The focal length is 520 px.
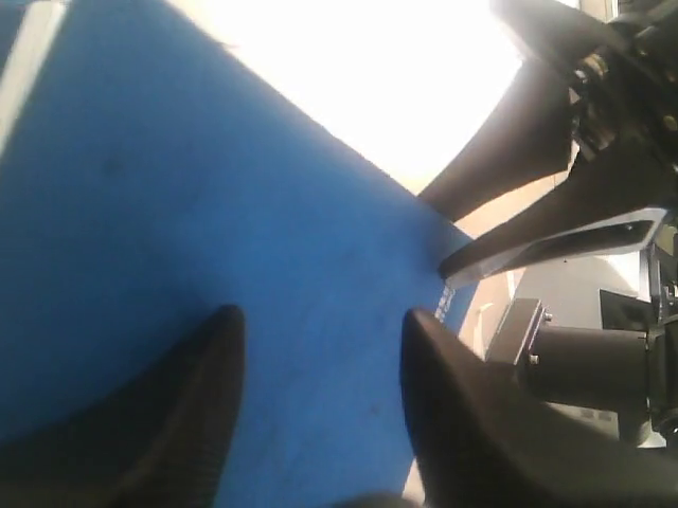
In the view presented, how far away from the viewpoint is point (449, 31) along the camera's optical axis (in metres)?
0.376

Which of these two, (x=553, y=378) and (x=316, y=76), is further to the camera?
(x=553, y=378)

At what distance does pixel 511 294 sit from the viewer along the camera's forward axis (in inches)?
19.34

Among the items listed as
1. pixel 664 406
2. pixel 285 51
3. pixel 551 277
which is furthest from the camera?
pixel 551 277

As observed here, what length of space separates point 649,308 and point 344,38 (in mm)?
1165

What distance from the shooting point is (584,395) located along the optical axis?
15.97 inches

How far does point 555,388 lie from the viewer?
413 millimetres

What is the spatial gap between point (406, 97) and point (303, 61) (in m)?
0.101

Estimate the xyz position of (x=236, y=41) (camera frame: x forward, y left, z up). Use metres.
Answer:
(0.192, 0.037, 0.069)

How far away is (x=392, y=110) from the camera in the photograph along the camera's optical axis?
29.4 centimetres

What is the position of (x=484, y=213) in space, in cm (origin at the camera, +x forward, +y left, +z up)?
(44.3, -12.5, 1.4)

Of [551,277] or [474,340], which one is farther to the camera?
[551,277]

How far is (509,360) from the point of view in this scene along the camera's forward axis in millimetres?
402

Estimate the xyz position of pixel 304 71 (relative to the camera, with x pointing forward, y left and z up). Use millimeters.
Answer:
(226, 14, 69)

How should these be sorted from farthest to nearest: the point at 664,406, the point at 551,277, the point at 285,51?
the point at 551,277
the point at 664,406
the point at 285,51

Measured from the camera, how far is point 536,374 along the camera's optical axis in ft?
1.373

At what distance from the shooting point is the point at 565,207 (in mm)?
173

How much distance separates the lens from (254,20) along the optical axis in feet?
0.661

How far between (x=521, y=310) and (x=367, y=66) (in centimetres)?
28.7

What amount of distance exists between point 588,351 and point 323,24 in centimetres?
32.4

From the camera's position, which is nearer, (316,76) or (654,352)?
(316,76)

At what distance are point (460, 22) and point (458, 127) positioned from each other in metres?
0.082

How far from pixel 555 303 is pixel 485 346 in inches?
35.47
